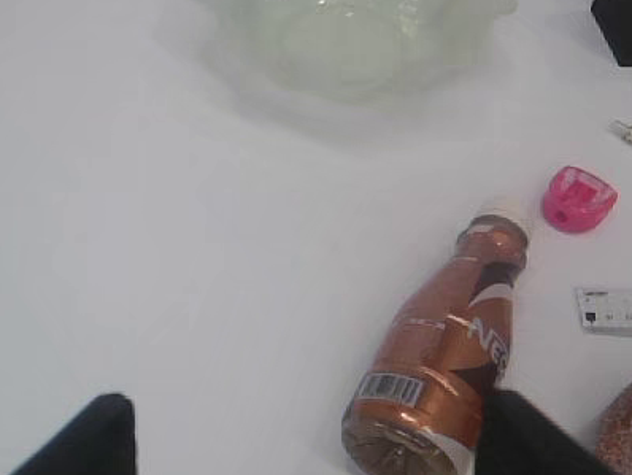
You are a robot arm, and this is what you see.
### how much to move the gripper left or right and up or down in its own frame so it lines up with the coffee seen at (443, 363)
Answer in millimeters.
62 mm right and 97 mm down

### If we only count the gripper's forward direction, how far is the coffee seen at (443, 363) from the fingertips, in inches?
7.7 in

